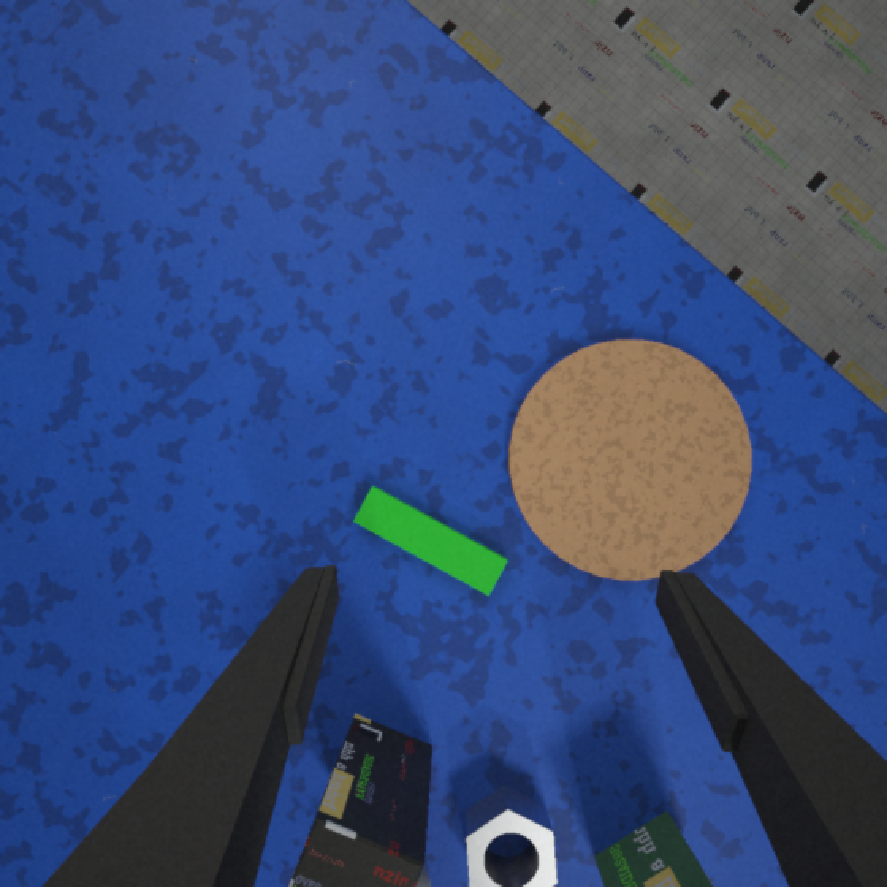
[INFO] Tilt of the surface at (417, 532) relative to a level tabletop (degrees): 0
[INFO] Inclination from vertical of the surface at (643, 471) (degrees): 90
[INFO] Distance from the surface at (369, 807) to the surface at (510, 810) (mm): 65
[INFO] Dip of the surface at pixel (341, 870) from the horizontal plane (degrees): 0
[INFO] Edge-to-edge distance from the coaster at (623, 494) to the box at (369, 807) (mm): 91
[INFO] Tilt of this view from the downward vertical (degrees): 1
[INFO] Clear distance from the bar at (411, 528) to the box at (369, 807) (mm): 65
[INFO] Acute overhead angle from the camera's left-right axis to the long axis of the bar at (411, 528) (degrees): 29
